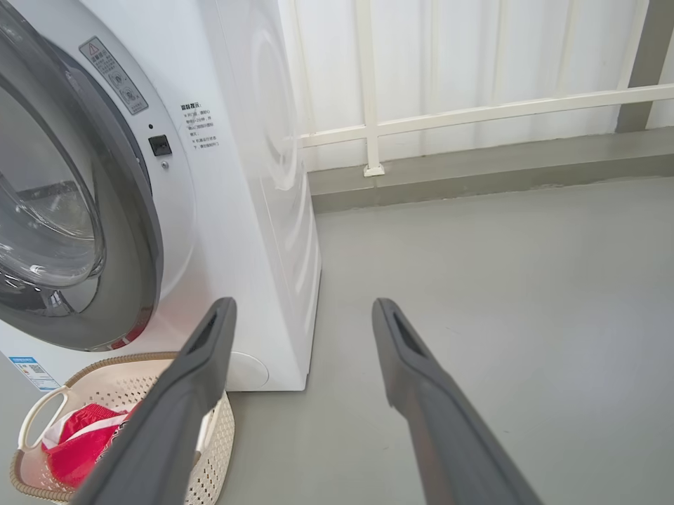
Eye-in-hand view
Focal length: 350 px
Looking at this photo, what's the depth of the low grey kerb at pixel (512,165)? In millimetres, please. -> 1245
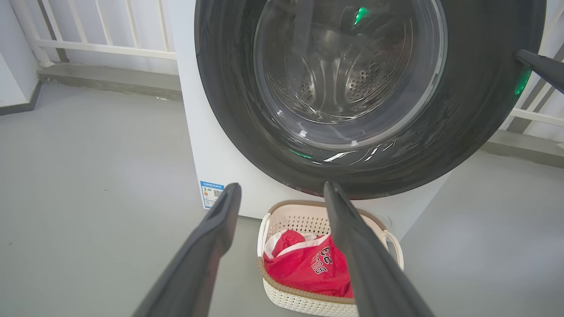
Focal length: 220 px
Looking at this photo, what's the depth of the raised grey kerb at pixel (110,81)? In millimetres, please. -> 1218
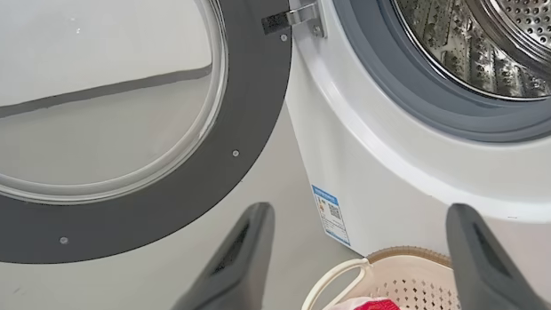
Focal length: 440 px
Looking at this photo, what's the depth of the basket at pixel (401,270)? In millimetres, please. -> 557
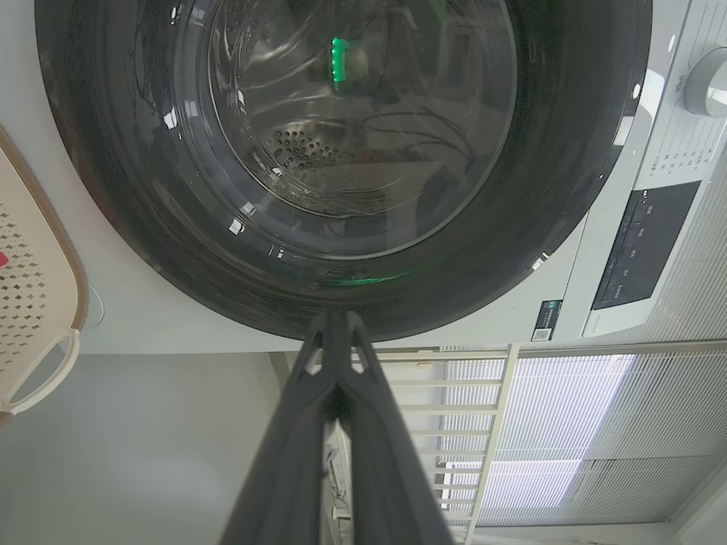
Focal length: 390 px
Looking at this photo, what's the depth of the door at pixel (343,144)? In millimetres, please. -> 405
